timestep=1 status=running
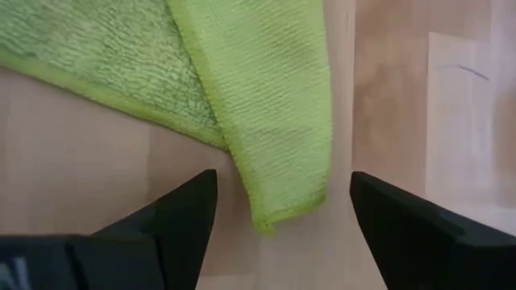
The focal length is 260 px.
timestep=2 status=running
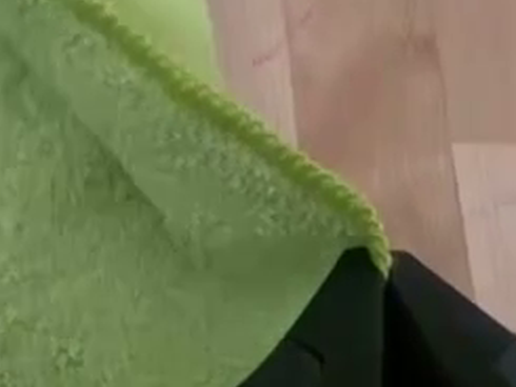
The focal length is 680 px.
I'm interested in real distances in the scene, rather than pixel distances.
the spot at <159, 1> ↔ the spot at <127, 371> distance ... 0.073 meters
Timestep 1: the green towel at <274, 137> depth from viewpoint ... 0.110 meters
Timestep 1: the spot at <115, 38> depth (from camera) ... 0.100 meters
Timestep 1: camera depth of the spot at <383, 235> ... 0.086 meters
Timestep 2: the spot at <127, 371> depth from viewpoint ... 0.128 meters
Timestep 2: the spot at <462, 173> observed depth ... 0.180 meters
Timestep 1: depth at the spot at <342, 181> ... 0.127 meters
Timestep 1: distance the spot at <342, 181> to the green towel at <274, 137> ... 0.043 meters
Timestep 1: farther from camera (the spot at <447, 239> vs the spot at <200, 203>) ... the spot at <200, 203>
